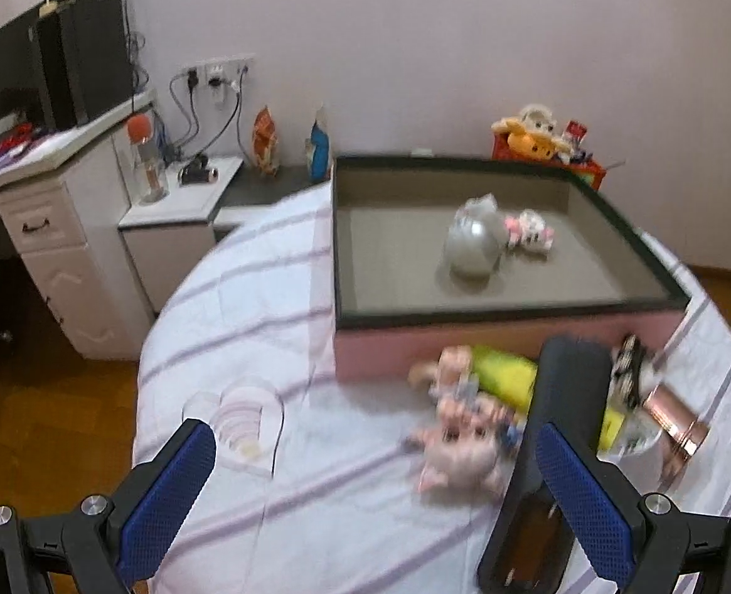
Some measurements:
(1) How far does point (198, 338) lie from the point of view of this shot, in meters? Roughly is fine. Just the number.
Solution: 0.27
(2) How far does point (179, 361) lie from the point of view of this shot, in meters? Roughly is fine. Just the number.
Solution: 0.25
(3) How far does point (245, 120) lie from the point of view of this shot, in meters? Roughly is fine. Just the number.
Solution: 1.14
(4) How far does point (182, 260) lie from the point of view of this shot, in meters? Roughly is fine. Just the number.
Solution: 1.04
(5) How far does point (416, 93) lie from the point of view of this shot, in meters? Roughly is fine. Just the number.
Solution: 1.11
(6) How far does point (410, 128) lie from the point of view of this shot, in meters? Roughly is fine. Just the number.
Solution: 1.19
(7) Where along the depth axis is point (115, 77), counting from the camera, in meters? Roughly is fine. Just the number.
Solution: 0.84
